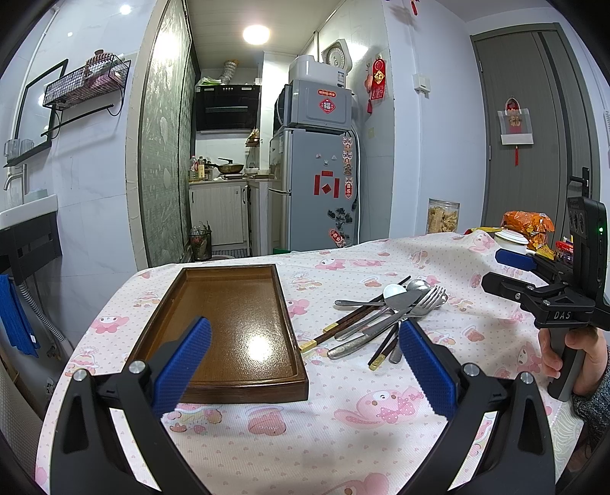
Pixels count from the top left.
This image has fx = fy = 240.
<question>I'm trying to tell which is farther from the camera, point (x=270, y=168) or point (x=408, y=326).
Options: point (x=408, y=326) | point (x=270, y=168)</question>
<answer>point (x=270, y=168)</answer>
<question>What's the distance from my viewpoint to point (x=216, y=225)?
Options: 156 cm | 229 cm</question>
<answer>229 cm</answer>
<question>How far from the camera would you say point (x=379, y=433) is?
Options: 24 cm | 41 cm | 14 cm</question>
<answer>14 cm</answer>
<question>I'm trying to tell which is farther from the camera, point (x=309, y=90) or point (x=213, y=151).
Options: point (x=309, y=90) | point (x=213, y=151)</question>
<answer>point (x=213, y=151)</answer>
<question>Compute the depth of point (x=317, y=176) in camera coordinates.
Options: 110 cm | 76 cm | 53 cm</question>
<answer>110 cm</answer>
